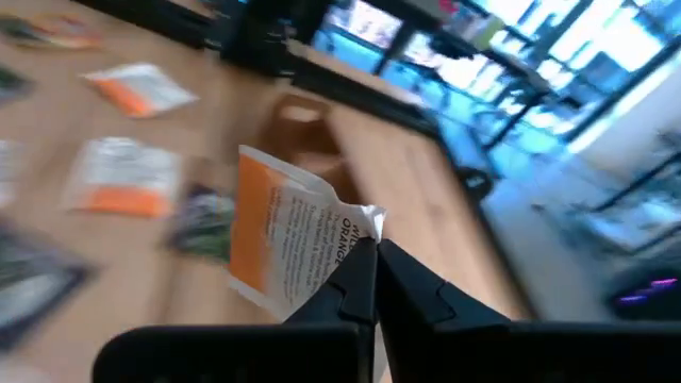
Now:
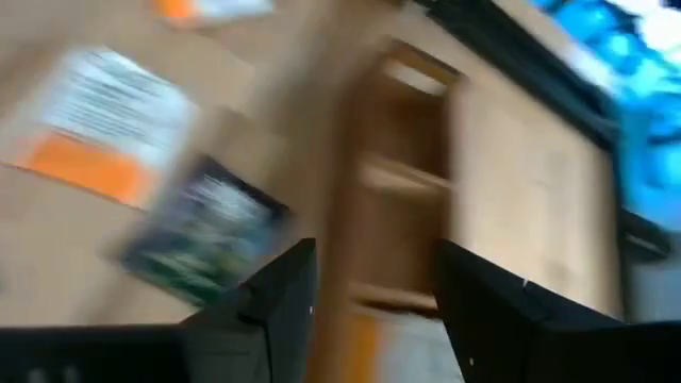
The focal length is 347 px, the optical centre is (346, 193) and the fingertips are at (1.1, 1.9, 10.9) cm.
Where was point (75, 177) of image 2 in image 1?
[121, 208]
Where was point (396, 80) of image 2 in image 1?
[290, 119]
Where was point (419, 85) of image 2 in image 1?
[305, 118]
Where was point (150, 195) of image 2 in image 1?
[168, 209]
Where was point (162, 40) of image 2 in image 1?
[136, 127]
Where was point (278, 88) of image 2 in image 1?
[221, 140]
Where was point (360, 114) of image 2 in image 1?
[277, 143]
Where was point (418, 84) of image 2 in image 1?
[304, 117]
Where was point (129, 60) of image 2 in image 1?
[124, 139]
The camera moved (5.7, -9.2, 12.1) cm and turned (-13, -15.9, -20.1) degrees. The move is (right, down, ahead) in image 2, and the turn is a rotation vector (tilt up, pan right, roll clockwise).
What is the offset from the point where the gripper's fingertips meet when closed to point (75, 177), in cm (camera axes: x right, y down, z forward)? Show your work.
In image 1: (121, 208)
Lens distortion: small
With the camera's turn undone = (121, 208) rotated by (13, 15.9, 20.1) degrees = (253, 76)
Disparity in x = 253 − 75 = 178 px
Pixels from centre = 253 − 346 = -93 px
Depth = (focal length × move right − pixels from centre × move ahead) ÷ disparity = (347 × 5.7 − (-93) × 12.1) ÷ 178 = (1977.9 − (-1125.3)) ÷ 178 = 3103.2 ÷ 178 = 17.4 cm
Right of the camera ≈ -13.8 cm
Down from the camera ≈ -0.8 cm
From the fingertips = (right, down, depth) − fingertips = (-13.8, -0.8, 17.4) − (1.1, 1.9, 10.9) = (-14.9, -2.7, 6.5) cm
If I closed now, would that point be between the fingertips? no
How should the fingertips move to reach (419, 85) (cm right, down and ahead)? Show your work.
In image 1: (305, 118)
Lens distortion: small
With the camera's turn undone = (305, 118) rotated by (13, 15.9, 20.1) degrees = (447, 36)
Disparity in y = 36 − 85 = -49 px
Pixels from centre = 36 − 193 = -157 px
Depth = (focal length × move down − pixels from centre × move ahead) ÷ disparity = (347 × (-9.2) − (-157) × 12.1) ÷ (-49) = (-3192.4 − (-1899.7)) ÷ (-49) = -1292.7 ÷ (-49) = 26.4 cm
Right of the camera = (x − centre x) × depth ÷ focal length = (419 − 346) × 26.4 ÷ 347 = 5.6 cm
Down from the camera = (y − centre y) × depth ÷ focal length = (85 − 193) × 26.4 ÷ 347 = -8.2 cm
From the fingertips = (right, down, depth) − fingertips = (5.6, -8.2, 26.4) − (1.1, 1.9, 10.9) = (4.5, -10.1, 15.5) cm
If I closed now, would that point be between the fingertips? no
